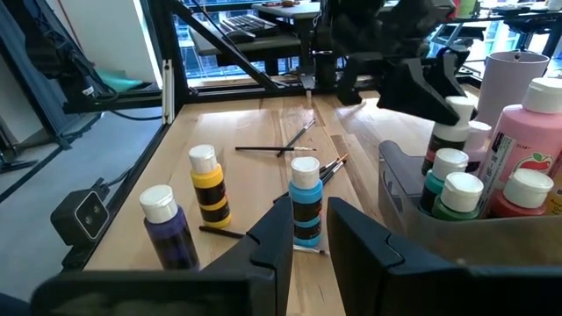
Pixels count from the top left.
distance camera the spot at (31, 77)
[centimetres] 218.8
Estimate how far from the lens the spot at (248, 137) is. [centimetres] 53.3
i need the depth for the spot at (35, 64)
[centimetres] 62.6
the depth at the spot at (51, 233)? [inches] 59.0
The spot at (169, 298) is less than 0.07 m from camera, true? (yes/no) Yes.
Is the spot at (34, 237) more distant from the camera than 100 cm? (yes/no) Yes.
